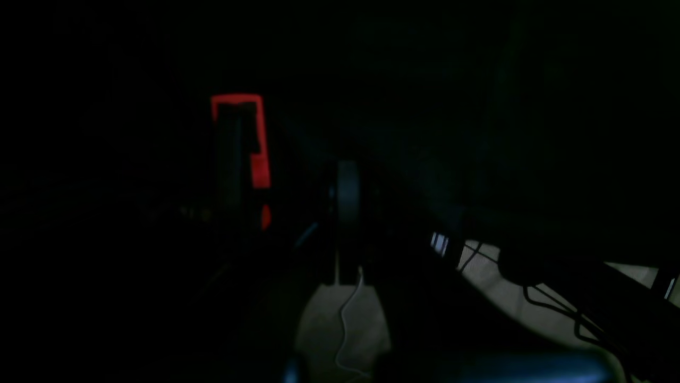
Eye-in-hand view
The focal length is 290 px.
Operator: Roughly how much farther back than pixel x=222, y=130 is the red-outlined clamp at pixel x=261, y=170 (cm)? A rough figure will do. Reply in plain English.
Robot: It's 3 centimetres farther away.
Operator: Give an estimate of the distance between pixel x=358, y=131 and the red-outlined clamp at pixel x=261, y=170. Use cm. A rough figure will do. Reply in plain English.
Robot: Around 6 centimetres, point to point.
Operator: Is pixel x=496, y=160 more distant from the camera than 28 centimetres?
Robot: no
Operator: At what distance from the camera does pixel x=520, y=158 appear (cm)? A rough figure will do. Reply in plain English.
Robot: Approximately 18 centimetres.
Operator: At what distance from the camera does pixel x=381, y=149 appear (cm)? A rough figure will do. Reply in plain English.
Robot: Maybe 18 centimetres.
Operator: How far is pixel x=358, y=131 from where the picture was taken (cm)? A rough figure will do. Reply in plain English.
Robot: I'd say 18 centimetres.
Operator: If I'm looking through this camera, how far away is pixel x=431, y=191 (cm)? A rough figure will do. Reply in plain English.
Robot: 19 centimetres from the camera.
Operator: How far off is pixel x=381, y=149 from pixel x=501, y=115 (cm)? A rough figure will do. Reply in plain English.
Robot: Around 8 centimetres, point to point.
